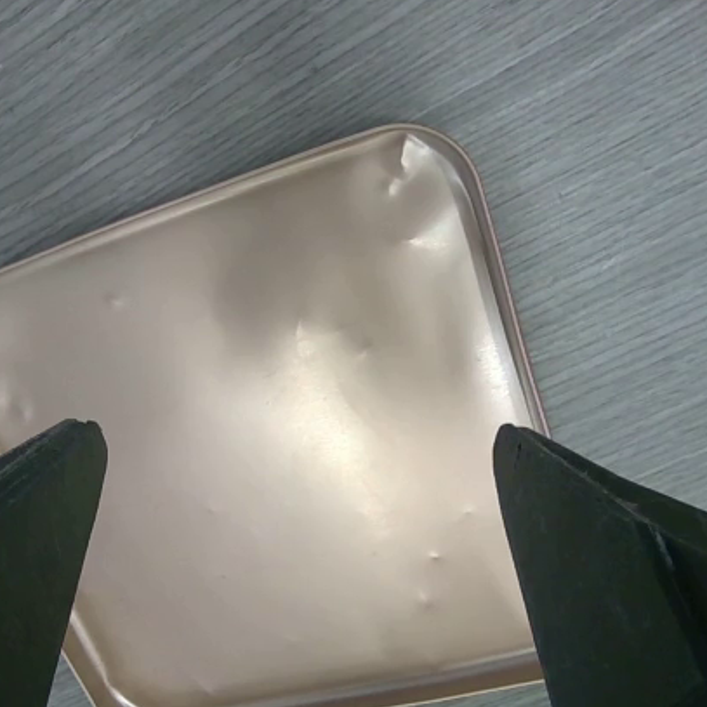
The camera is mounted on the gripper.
Relative to where the hand is now, is the flat gold lid located at column 261, row 403 left or right?
left
How far from the camera would you say the flat gold lid located at column 261, row 403 is?
22.0 centimetres
